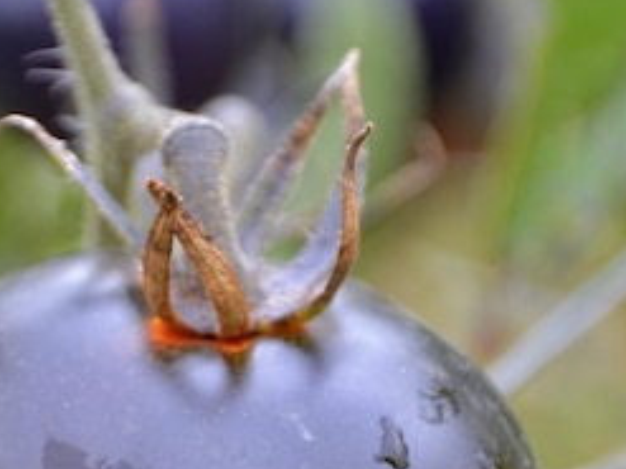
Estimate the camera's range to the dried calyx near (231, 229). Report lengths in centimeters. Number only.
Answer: 24.9
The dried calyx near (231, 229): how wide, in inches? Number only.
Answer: 0.7
